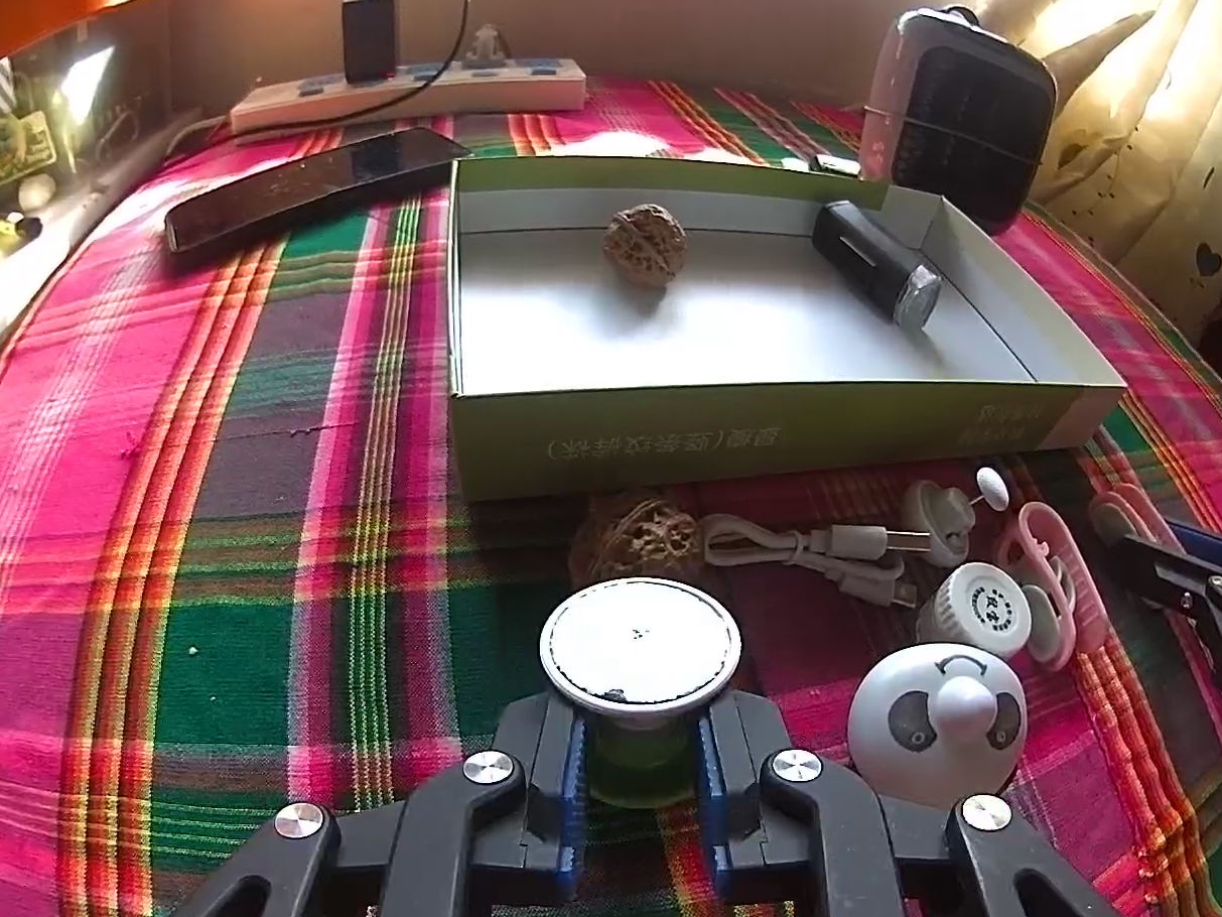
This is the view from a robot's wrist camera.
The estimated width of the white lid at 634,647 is 0.03 meters.
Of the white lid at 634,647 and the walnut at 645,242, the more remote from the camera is the walnut.
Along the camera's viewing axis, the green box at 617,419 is 0.14 meters out.
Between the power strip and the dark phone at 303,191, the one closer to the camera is the dark phone.
